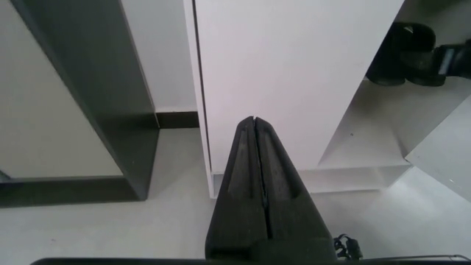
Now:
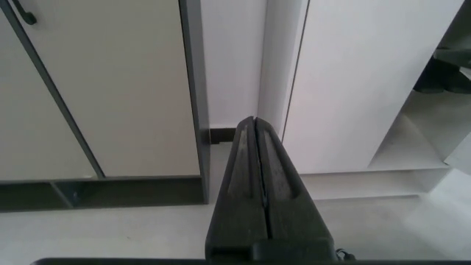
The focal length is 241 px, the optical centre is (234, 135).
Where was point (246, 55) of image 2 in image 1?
[181, 28]
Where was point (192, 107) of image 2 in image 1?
[83, 106]
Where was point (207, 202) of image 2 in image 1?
[143, 199]
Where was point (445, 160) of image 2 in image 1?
[406, 157]
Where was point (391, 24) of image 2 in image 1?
out of view
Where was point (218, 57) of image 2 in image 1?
[148, 30]
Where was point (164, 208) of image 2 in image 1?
[97, 205]
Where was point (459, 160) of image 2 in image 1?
[420, 159]
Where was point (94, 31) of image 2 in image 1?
out of view
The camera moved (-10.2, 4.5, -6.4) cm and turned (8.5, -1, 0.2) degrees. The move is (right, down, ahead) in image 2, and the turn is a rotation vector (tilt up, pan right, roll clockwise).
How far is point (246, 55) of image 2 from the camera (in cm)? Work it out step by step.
Same point in image 1: (181, 28)
Lens distortion: small
With the camera's turn undone = (181, 28) rotated by (-8.5, 1, -0.2) degrees = (188, 69)
Parallax in x = 188 - 246 = -58 px
Pixels from centre = 188 - 234 = -46 px
Depth = (focal length * move right - pixels from centre * move ahead) / parallax = (241 * (-10.2) - (-46) * (-6.4)) / (-58) = (-2458.2 - 294.4) / (-58) = -2752.6 / (-58) = 47.5 cm
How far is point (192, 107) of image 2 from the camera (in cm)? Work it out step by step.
Same point in image 1: (83, 106)
Lens distortion: small
With the camera's turn undone = (83, 106) rotated by (-8.5, 1, -0.2) degrees = (90, 143)
Parallax in x = 90 - 192 = -102 px
Pixels from centre = 90 - 234 = -144 px
Depth = (focal length * move right - pixels from centre * move ahead) / parallax = (241 * (-10.2) - (-144) * (-6.4)) / (-102) = (-2458.2 - 921.6) / (-102) = -3379.8 / (-102) = 33.1 cm
